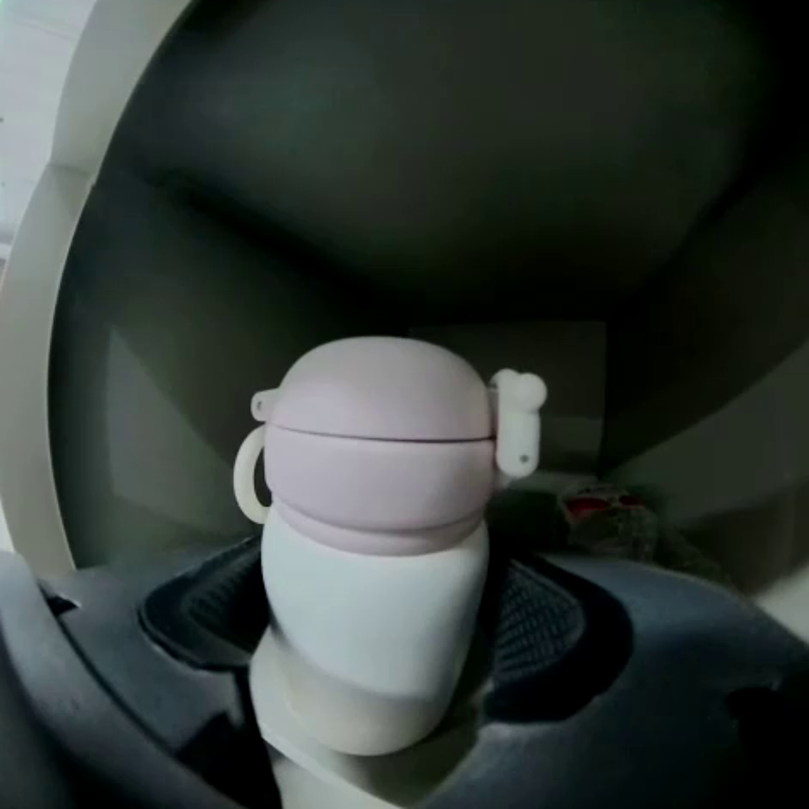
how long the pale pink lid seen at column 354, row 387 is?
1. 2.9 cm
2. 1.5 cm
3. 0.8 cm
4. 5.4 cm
4.
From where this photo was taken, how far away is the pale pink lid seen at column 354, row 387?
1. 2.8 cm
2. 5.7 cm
2.
